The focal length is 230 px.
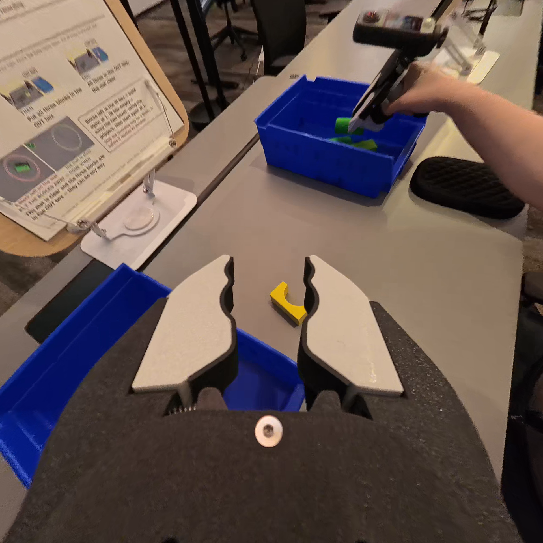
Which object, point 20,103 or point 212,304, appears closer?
point 212,304

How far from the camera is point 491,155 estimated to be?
0.345 m

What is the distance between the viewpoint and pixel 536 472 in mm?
318

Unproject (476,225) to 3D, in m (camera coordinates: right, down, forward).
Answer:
(0.366, -0.082, 0.408)

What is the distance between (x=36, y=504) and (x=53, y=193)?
1.222ft

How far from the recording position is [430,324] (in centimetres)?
33.6

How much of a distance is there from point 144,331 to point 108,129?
382 mm

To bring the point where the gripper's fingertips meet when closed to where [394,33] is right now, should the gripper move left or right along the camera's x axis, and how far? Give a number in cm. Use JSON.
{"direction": "right", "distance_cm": 18.2}

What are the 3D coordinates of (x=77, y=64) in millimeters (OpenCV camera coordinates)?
(-246, -263, 289)

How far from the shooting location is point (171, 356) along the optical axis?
0.227ft

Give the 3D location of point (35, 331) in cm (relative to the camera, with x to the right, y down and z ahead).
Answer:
(-40.7, 10.4, 39.3)

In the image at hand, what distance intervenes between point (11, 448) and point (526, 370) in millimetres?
723

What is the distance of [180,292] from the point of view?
0.314ft

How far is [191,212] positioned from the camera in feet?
1.639

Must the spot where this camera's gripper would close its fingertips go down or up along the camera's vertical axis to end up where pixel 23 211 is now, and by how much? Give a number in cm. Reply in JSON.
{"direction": "up", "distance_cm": 6.5}

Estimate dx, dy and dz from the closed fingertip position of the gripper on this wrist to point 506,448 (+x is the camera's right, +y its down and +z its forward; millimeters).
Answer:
(359, 277, 202)

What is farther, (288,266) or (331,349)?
(288,266)

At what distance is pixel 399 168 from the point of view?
0.419m

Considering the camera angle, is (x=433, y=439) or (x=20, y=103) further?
(x=20, y=103)

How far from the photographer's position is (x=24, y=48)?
10.03 inches

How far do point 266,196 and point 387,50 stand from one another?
840 mm

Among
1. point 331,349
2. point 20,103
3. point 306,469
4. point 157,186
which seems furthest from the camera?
point 157,186

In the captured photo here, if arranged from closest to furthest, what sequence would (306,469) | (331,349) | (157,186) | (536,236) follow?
(306,469)
(331,349)
(157,186)
(536,236)

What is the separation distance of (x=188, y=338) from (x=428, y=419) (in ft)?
0.230

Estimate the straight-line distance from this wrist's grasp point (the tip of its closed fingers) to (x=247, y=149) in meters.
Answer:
0.542

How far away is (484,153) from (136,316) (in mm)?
605

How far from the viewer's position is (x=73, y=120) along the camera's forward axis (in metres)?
0.296
